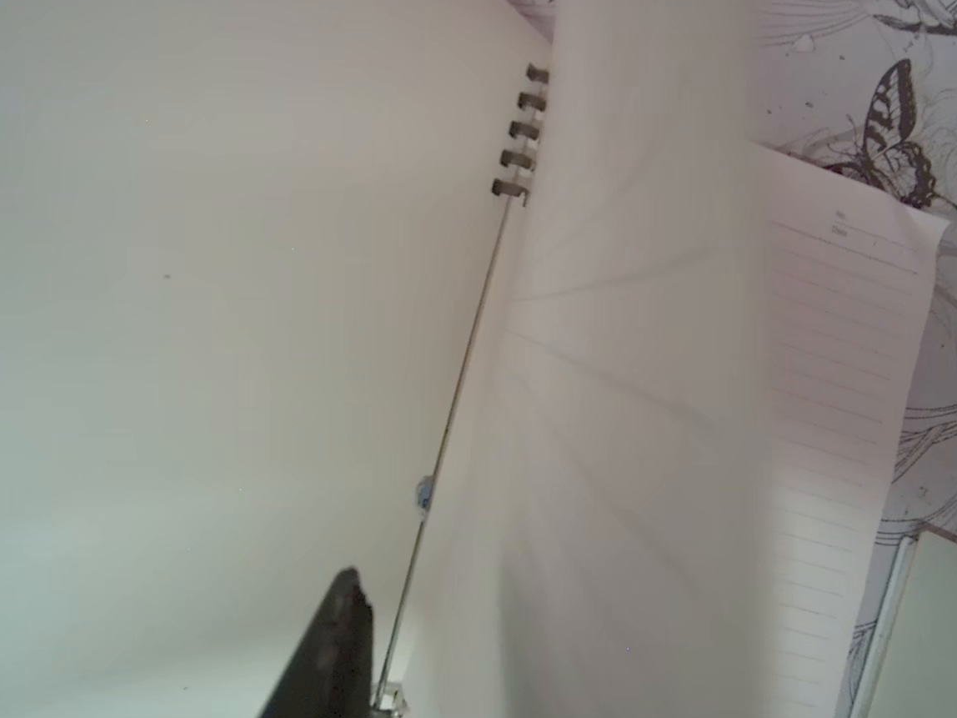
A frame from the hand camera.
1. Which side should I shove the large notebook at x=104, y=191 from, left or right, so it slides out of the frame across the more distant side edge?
Left.
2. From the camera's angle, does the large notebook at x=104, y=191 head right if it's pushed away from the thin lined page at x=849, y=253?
No.
